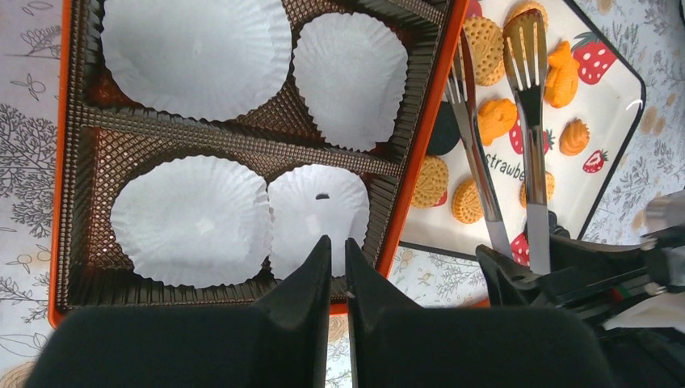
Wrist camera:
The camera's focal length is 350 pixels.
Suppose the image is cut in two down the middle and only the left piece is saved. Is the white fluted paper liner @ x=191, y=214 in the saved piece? yes
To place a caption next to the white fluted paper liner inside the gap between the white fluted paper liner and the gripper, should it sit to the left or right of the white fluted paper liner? right
